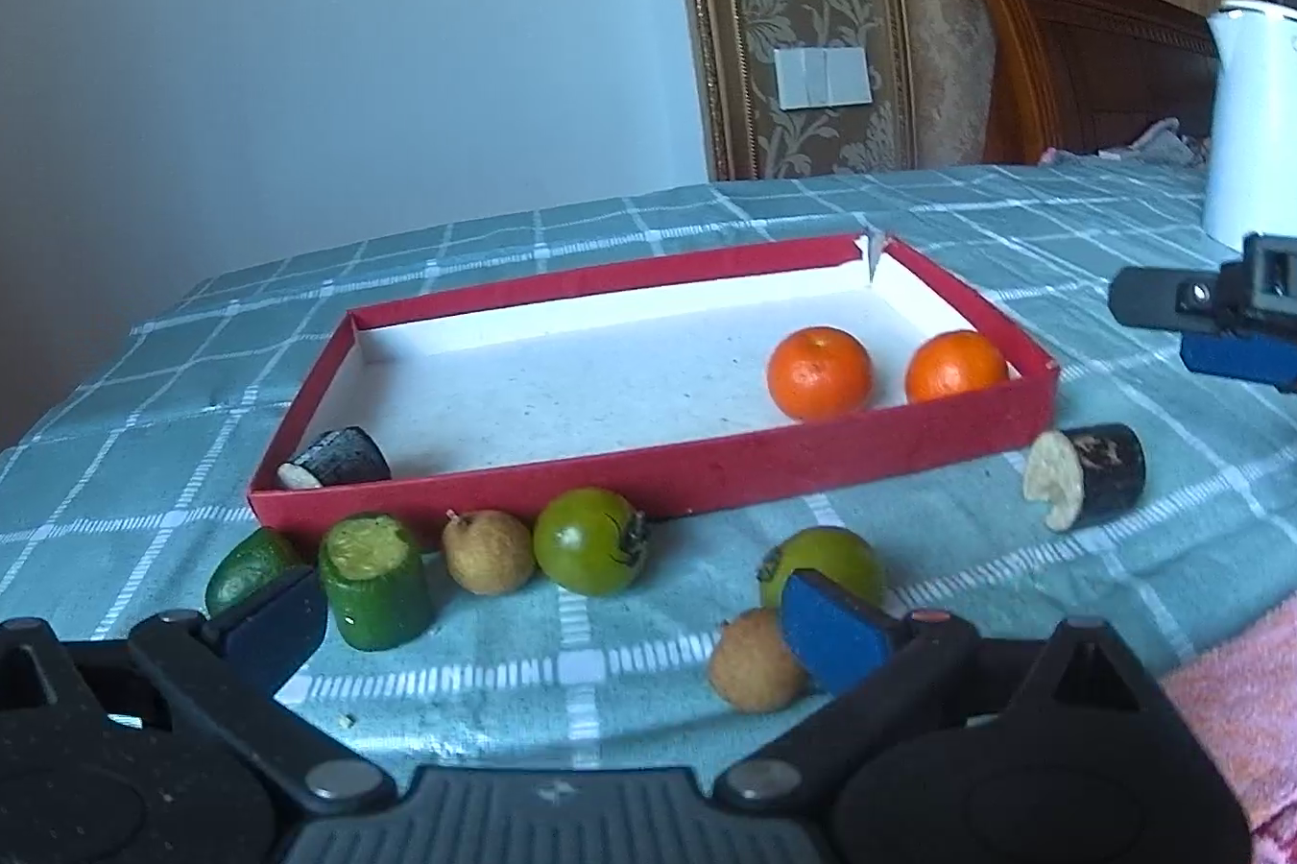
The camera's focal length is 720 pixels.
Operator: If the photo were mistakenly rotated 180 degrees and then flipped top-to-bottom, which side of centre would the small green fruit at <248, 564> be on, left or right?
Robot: right
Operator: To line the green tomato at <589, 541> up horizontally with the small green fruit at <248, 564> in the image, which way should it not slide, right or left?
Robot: right
